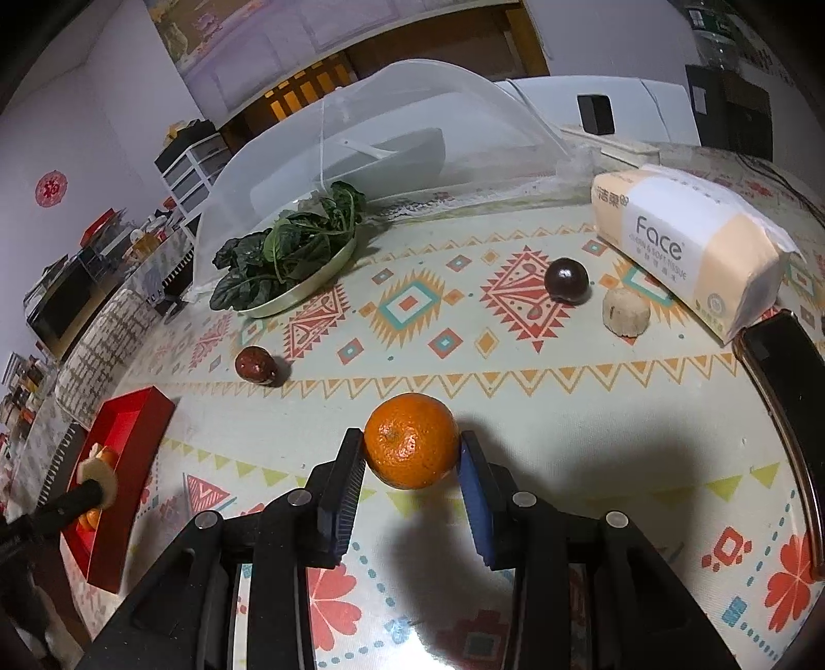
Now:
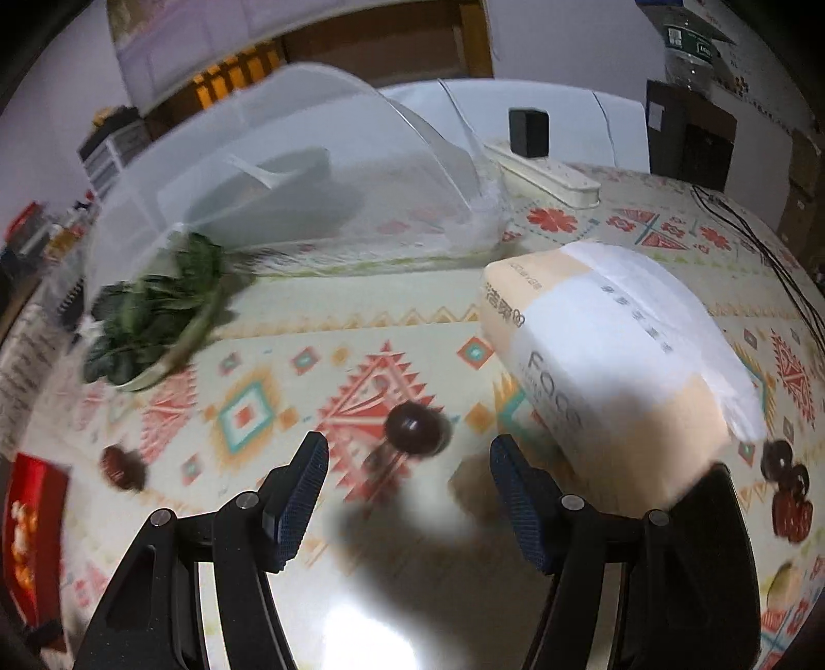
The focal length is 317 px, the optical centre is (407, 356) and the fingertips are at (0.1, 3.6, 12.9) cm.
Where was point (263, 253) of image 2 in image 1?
[398, 204]
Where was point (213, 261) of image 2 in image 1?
[356, 205]
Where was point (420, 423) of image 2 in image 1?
[572, 272]
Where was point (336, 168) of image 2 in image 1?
[448, 143]
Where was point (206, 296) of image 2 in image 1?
[352, 231]
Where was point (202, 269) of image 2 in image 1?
[348, 210]
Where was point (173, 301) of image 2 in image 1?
[322, 231]
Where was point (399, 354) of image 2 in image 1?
[538, 251]
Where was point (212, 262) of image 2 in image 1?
[355, 206]
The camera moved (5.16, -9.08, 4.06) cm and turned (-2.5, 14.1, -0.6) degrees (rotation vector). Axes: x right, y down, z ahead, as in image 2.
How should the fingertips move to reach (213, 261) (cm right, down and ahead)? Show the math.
Match in image 1: (356, 205)
Lens distortion: large, but it has little effect on this depth
Without the rotation = (356, 205) rotated by (2.5, -14.1, 0.6) degrees = (270, 174)
Parallax in y = 174 - 261 = -87 px
Pixels from centre = 174 - 356 = -182 px
Depth = (focal length * move down - pixels from centre * move ahead) / parallax = (317 * (-9.08) - (-182) * 4.06) / (-87) = (-2878.36 - (-738.92)) / (-87) = -2139.44 / (-87) = 24.6 cm
Right of the camera ~ -18.1 cm
Down from the camera ~ -8.9 cm
Offset = (right, down, depth) - fingertips = (-18.1, -8.9, 24.6) - (0.1, 3.6, 12.9) = (-18.2, -12.5, 11.7) cm
If I closed now, would that point be between the fingertips? no
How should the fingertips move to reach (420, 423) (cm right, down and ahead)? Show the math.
Match in image 1: (572, 272)
Lens distortion: too large to triangulate
Depth by eye ~ 14.2 cm
Right of the camera = (x - centre x) * depth / focal length = (420 - 407) * 14.2 / 317 = 0.6 cm
Down from the camera = (y - centre y) * depth / focal length = (423 - 356) * 14.2 / 317 = 3.0 cm
Offset = (right, down, depth) - fingertips = (0.6, 3.0, 14.2) - (0.1, 3.6, 12.9) = (0.5, -0.6, 1.3) cm
If I closed now, would that point be between the fingertips? maybe
